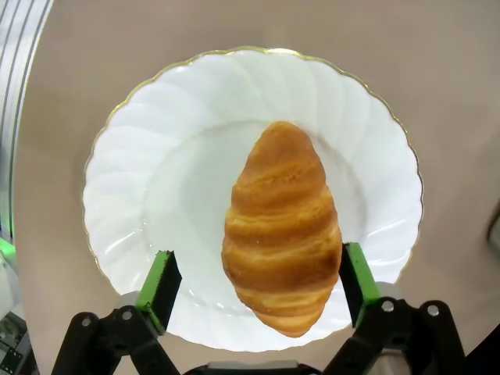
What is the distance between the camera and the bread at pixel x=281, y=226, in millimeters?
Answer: Maybe 136 mm.
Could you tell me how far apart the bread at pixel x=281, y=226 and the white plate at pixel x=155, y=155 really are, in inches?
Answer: Estimated: 3.2 in.
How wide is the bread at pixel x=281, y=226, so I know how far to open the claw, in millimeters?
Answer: I'd estimate 63 mm.
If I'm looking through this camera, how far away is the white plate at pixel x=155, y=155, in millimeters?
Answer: 155 mm, roughly.
